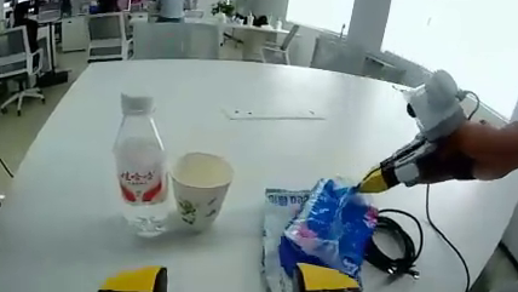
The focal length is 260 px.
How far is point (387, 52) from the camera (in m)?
2.343
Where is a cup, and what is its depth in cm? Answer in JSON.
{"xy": [202, 176], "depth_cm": 31.5}
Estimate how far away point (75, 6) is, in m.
4.362
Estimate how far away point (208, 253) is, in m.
0.286
